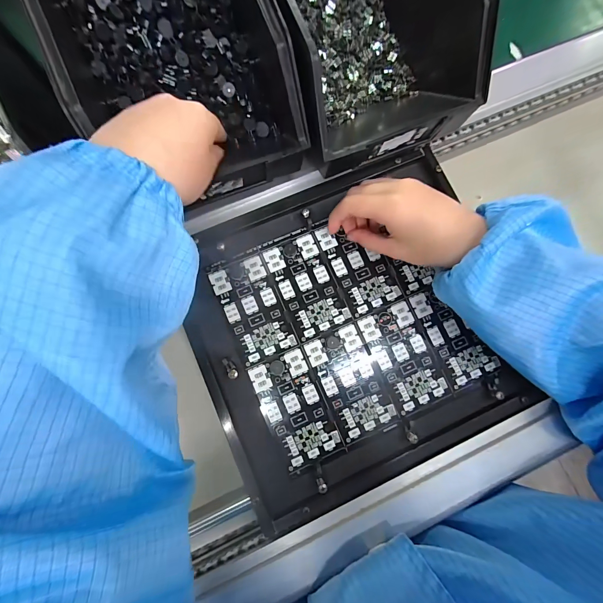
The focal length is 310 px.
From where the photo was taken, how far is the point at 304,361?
0.29 m

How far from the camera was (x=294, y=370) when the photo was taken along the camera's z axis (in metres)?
0.29

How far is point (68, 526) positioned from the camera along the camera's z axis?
0.516 ft

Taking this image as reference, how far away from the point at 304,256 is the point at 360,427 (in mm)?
169

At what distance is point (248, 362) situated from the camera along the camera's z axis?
0.28 meters

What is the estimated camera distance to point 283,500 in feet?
0.87

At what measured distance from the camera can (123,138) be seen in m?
0.17

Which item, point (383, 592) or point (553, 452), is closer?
point (383, 592)

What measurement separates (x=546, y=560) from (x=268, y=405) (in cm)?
23.2

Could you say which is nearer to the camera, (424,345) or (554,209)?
(554,209)

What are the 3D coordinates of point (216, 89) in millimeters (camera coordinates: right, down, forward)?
(-78, -194, 281)

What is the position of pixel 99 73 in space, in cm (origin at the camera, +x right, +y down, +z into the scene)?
(-16.9, -19.0, 25.7)

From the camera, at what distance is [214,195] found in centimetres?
26.3

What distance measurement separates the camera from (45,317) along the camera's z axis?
0.397ft

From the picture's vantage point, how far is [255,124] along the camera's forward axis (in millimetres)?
277

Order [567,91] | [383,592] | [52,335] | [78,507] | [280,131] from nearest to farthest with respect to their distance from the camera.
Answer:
[52,335] → [78,507] → [383,592] → [280,131] → [567,91]

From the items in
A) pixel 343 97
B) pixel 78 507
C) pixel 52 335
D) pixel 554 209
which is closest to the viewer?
pixel 52 335

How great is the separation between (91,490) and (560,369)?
0.34 m

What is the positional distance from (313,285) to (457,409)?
0.18 meters

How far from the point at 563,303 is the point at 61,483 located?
0.33 m

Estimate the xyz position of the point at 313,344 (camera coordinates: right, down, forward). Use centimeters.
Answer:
(1.1, 4.0, 29.1)

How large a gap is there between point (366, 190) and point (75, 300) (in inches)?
8.62

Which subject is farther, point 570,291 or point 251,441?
point 251,441
